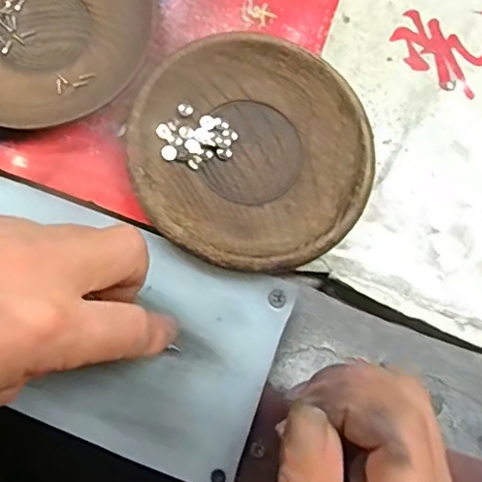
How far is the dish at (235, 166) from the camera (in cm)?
27.6
